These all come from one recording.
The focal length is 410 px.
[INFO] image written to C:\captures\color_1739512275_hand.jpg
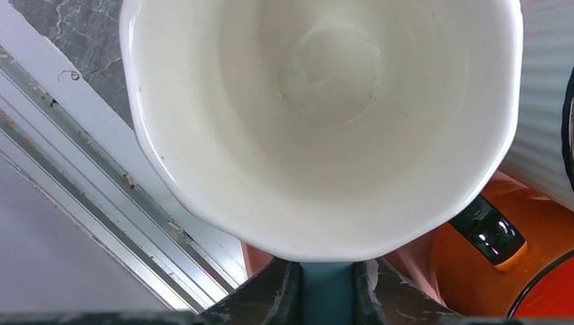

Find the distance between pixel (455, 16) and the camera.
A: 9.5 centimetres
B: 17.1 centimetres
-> A
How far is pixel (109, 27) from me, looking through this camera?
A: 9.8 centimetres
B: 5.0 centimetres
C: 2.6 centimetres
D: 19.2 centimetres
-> D
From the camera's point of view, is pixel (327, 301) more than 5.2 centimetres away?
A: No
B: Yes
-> B
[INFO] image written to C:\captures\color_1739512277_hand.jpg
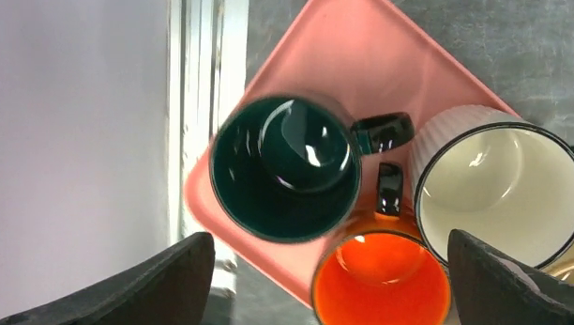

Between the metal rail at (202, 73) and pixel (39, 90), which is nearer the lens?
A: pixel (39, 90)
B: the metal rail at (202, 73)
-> A
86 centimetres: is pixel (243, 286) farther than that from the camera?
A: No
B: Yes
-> A
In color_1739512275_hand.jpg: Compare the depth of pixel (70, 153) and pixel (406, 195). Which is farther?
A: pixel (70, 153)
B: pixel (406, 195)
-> A
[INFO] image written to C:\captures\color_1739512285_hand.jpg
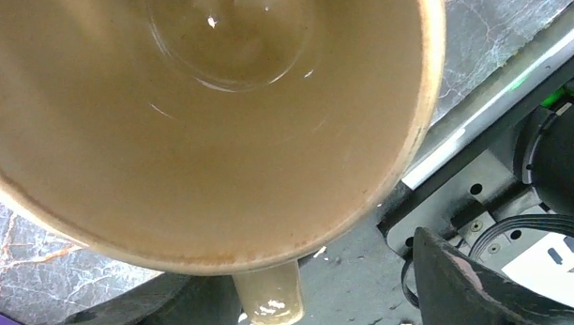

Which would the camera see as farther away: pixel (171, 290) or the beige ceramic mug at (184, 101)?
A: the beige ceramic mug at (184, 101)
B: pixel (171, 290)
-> A
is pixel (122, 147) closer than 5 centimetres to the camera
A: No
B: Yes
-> A
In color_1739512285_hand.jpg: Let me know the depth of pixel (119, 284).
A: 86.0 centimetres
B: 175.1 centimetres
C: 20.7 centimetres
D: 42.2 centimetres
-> C
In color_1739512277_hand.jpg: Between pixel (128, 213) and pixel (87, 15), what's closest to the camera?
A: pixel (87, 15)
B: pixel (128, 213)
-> A
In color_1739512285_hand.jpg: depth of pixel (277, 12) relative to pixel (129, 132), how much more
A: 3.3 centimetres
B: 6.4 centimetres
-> A
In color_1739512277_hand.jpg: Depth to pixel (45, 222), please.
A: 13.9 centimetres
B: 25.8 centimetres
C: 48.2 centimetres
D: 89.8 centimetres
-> B
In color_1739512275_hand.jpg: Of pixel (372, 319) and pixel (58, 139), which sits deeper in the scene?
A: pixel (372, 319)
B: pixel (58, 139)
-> B
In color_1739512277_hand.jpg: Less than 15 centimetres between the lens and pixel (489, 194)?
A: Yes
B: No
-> B
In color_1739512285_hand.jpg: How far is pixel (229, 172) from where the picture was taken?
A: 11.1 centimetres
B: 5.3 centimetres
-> A
